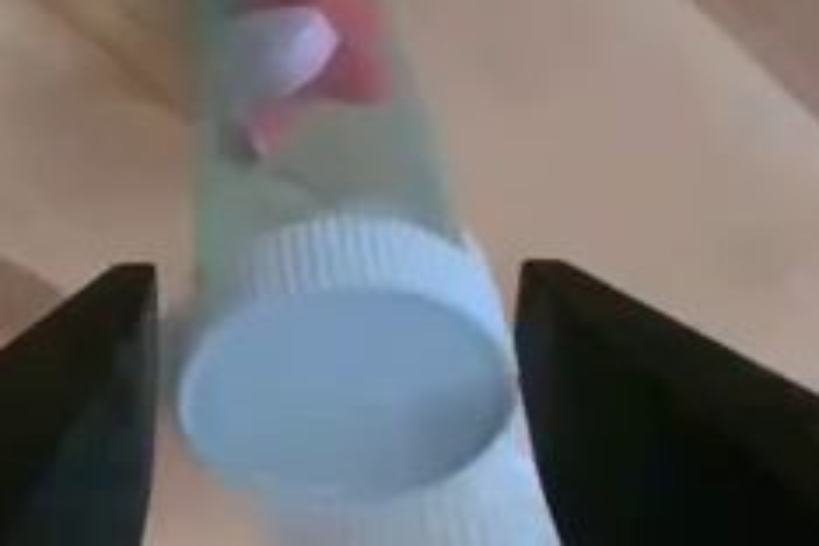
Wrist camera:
Operator: would the white cap at (344, 379) be more than 3.7 centimeters across
(Y/N)
Robot: N
Operator: Quick one: depth of the white cap at (344, 379), in centimetres? Round it.
Robot: ~8 centimeters
